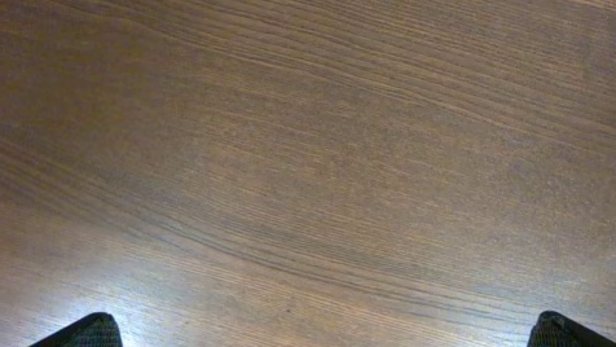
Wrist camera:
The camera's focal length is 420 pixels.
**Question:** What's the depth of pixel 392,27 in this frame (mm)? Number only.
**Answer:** 327

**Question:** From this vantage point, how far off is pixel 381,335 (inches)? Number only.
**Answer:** 14.0

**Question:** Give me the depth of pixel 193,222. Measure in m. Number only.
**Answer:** 0.365

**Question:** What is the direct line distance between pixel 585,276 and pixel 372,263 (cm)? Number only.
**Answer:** 17.6

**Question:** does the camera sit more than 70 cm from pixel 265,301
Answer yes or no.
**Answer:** No.

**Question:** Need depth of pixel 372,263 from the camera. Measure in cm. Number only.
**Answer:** 35.0

